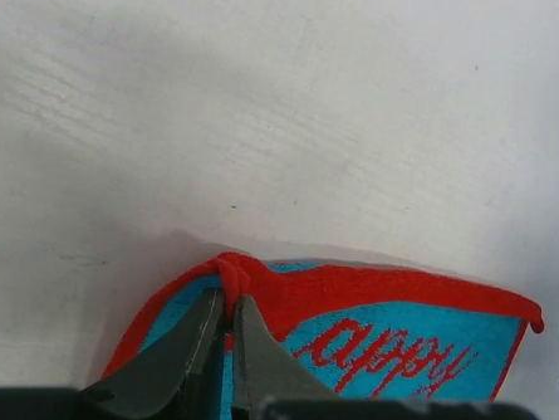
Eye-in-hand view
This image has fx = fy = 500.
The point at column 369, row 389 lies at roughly 24.4 cm from the camera.
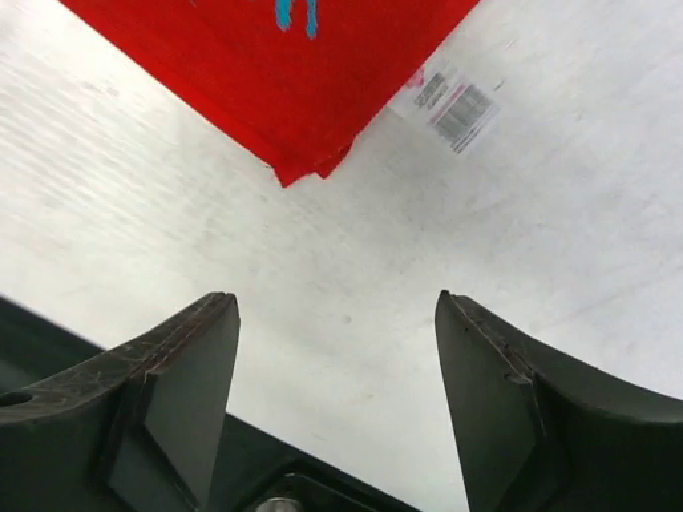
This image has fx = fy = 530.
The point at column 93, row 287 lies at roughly 25.0 cm from the camera.
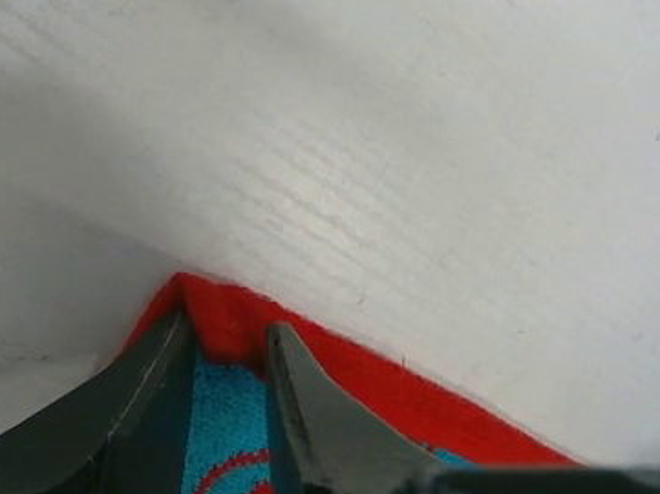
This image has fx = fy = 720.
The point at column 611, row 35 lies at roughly 19.7 cm from the camera.
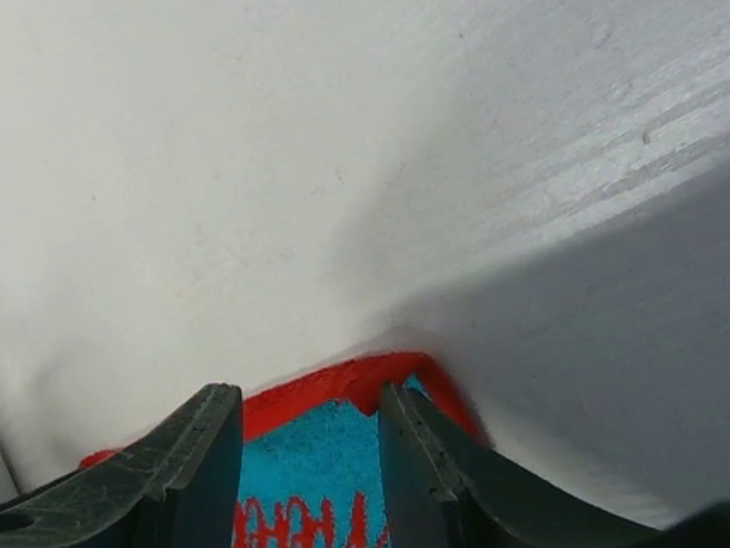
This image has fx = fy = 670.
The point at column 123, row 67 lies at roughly 22.0 cm from the camera.
